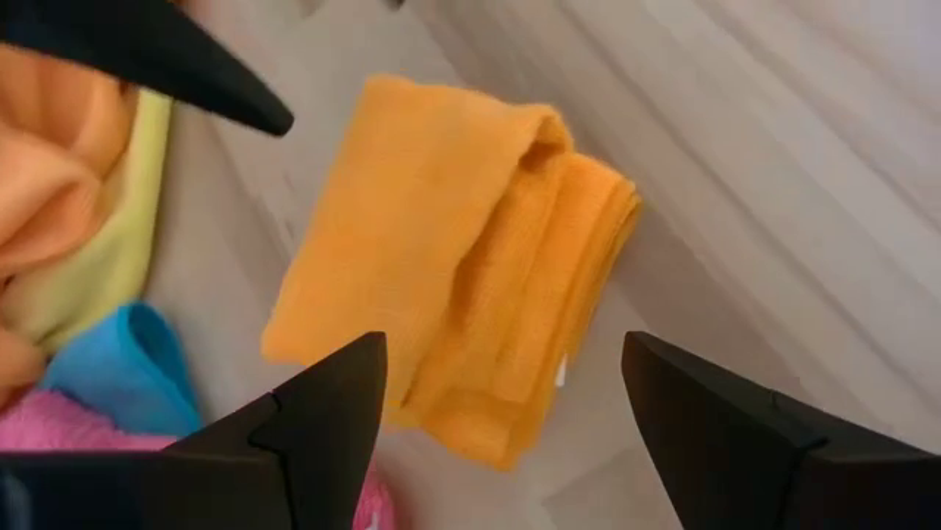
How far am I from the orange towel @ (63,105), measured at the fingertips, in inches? approximately 10.2 inches
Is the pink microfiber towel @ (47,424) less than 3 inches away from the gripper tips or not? no
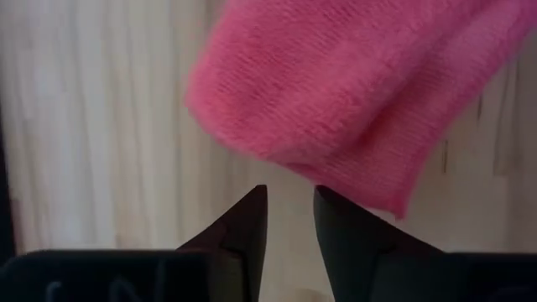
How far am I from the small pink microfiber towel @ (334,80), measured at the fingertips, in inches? approximately 2.0 inches
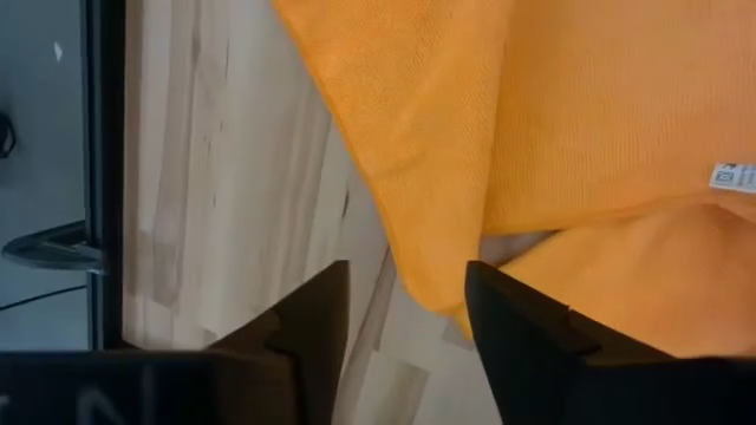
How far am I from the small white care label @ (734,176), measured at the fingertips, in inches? approximately 7.1 inches
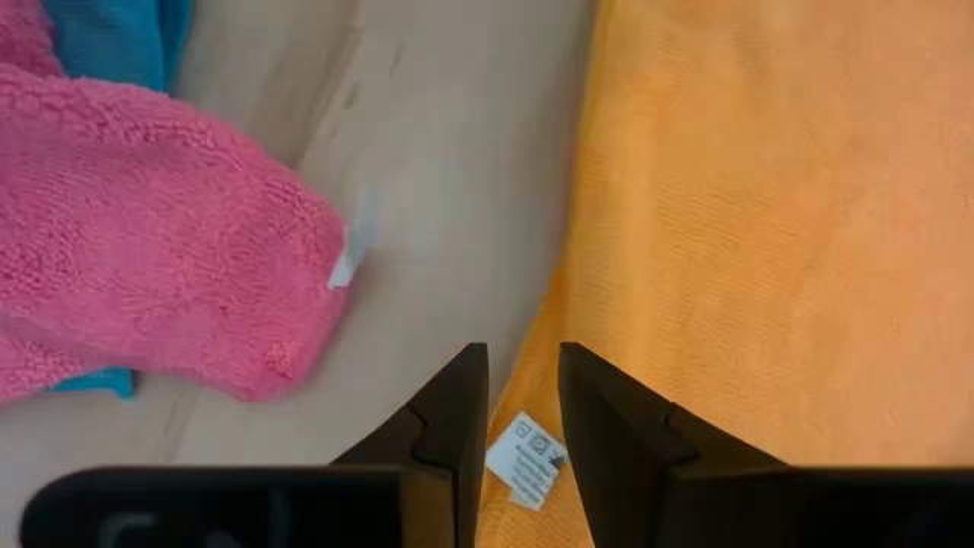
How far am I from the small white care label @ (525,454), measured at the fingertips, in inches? approximately 2.4 inches
